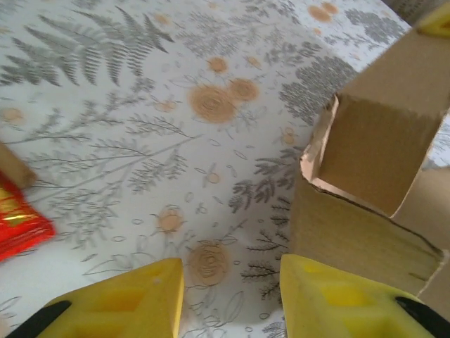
**Question:** Which side of the fingers is the cardboard at (383, 134) on, and how far over?
**Answer:** 5.5 centimeters right, more or less.

**Question:** Which side of the fingers is the red packet on, and how far over?
**Answer:** 11.2 centimeters left, more or less.

**Question:** Given the gripper's current pointing direction, how far ahead of the fingertips is the cardboard at (383, 134)?
**Answer:** Looks like 2.6 centimeters.

**Question:** Compute the distance along the gripper's forward axis from the finger tips to the red packet.
**Answer:** Around 4.8 centimeters forward.

